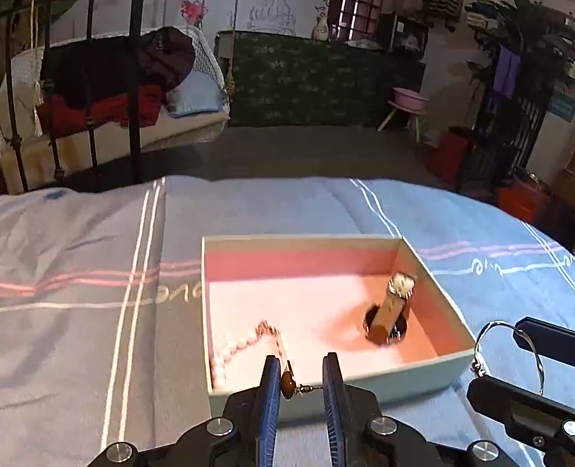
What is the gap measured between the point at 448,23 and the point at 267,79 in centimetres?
189.3

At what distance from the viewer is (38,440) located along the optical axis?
0.153 m

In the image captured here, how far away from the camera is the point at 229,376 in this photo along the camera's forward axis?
22.3 cm

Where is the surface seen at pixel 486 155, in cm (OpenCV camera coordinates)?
(130.7, -56.7, 190.7)

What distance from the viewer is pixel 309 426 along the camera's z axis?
0.196 metres

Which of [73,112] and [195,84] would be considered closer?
[73,112]

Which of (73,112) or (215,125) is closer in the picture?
(73,112)

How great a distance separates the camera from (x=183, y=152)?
1.919 meters

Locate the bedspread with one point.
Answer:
[32, 320]

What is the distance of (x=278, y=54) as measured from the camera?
221.0 cm

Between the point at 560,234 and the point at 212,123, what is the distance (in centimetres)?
221.5

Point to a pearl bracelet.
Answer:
(238,347)

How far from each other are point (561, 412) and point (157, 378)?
247mm

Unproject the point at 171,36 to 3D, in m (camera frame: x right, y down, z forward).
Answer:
(-0.622, -1.077, 1.489)

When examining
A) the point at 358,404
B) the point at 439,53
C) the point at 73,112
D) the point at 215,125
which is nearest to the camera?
the point at 358,404

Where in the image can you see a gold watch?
[393,309]

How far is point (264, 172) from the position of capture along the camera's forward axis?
5.825 feet

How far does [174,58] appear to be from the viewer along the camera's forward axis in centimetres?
145.8

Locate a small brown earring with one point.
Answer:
(290, 384)

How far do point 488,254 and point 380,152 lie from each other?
203.9 cm

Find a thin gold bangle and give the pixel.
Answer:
(510, 347)

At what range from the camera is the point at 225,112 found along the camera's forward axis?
1429 millimetres
